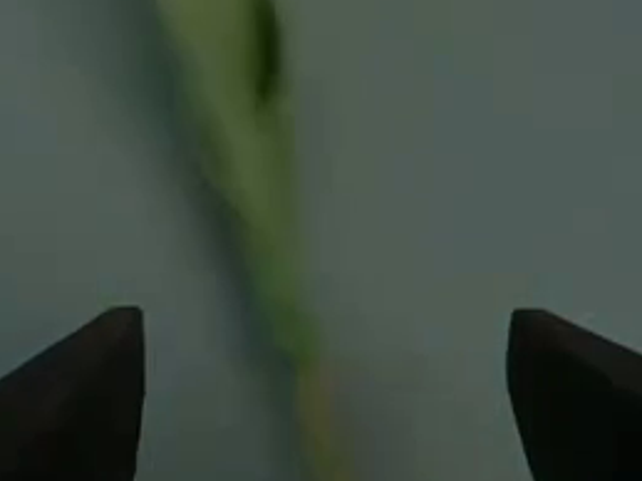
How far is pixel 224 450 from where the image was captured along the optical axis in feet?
0.434

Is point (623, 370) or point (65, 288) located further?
point (65, 288)

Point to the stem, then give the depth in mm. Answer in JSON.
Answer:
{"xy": [244, 152], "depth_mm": 134}

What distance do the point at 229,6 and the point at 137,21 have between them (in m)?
0.018

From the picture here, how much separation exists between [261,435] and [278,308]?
0.021m

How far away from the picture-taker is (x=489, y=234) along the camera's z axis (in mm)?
156

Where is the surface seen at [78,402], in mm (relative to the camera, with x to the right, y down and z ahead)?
(-24, 16, 77)

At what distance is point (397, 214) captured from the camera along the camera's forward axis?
0.492 ft

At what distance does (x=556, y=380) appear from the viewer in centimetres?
9.4

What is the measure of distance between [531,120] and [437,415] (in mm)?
62

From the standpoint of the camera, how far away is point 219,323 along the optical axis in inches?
5.34

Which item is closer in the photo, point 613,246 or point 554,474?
point 554,474

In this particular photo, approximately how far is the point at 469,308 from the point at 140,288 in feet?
0.200

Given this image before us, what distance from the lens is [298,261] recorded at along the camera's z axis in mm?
141

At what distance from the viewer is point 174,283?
134mm

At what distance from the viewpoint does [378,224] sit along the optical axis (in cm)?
14.8

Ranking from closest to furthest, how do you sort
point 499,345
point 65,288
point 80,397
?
1. point 80,397
2. point 65,288
3. point 499,345

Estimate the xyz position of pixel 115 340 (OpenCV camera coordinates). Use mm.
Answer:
(-24, 12, 92)
